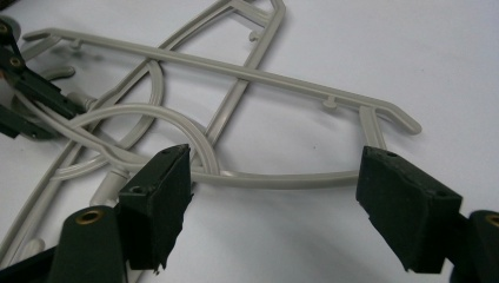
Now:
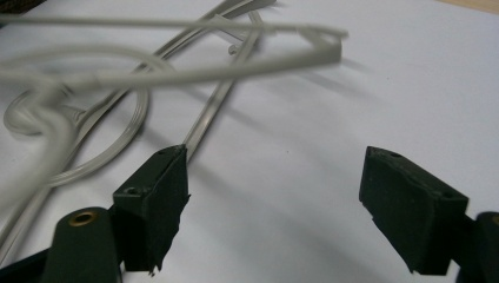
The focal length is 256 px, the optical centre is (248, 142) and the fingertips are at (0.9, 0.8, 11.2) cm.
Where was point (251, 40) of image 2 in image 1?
[273, 26]
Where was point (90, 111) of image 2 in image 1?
[101, 99]
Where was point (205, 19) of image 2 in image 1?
[221, 3]
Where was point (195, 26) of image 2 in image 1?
[210, 11]
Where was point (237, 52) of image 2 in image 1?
[258, 39]
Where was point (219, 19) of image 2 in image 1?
[238, 2]
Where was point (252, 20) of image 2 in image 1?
[274, 5]
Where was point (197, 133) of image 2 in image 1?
[217, 125]
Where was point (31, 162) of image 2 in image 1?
[39, 153]
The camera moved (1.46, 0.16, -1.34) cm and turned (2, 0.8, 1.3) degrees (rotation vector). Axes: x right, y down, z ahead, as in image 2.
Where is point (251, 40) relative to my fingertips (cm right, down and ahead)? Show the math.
Same point in image 1: (273, 26)
Lens distortion: small
Without the rotation = (273, 26) rotated by (-2, -0.8, -1.3) degrees = (267, 36)
Shift in x = 267 - 251 = 16 px
Pixels from centre = 267 - 248 = 19 px
Depth = (focal length * move right - pixels from centre * move ahead) / shift = (256 * 1.46 - 19 * (-1.34)) / 16 = (373.76 - (-25.46)) / 16 = 399.22 / 16 = 25.0 cm
Right of the camera = (x - centre x) * depth / focal length = (251 - 248) * 25.0 / 256 = 0.3 cm
Down from the camera = (y - centre y) * depth / focal length = (40 - 142) * 25.0 / 256 = -10.0 cm
From the fingertips = (right, down, depth) - fingertips = (0.3, -10.0, 25.0) - (0.9, 0.8, 11.2) = (-0.6, -10.8, 13.8) cm
Would the fingertips close on that exact spot? no
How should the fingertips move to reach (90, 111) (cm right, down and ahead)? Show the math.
Same point in image 1: (101, 99)
Lens distortion: small
Without the rotation = (101, 99) rotated by (-2, -0.8, -1.3) degrees = (96, 111)
Shift in x = 96 - 90 = 6 px, too small to triangulate
Depth ~ 22.1 cm
Right of the camera ~ -13.8 cm
Down from the camera ~ -2.7 cm
From the fingertips = (right, down, depth) - fingertips = (-13.8, -2.7, 22.1) - (0.9, 0.8, 11.2) = (-14.7, -3.5, 10.9) cm
Would the fingertips close on that exact spot? no
